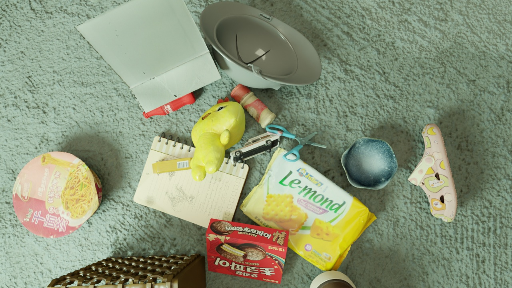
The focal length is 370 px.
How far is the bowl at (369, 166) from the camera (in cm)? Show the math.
Edges: (341, 162), (397, 162)
Physical size ≈ 11.7 cm
Apparent size = 397 − 341 = 56 px
Depth = focal length × physical size ÷ apparent size = 370 × 11.7 ÷ 56 = 77.3 cm
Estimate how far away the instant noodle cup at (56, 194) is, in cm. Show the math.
Edges: (12, 194), (101, 194)
Physical size ≈ 19.4 cm
Apparent size = 101 − 12 = 89 px
Depth = focal length × physical size ÷ apparent size = 370 × 19.4 ÷ 89 = 80.7 cm
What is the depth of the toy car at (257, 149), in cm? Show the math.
Edges: (229, 157), (279, 137)
Physical size ≈ 11.4 cm
Apparent size = √((279 − 229)² + (157 − 137)²) = 54 px
Depth = focal length × physical size ÷ apparent size = 370 × 11.4 ÷ 54 = 78.1 cm
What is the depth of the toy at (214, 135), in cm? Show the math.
Edges: (241, 106), (191, 175)
Physical size ≈ 17.3 cm
Apparent size = √((241 − 191)² + (175 − 106)²) = 85 px
Depth = focal length × physical size ÷ apparent size = 370 × 17.3 ÷ 85 = 75.3 cm
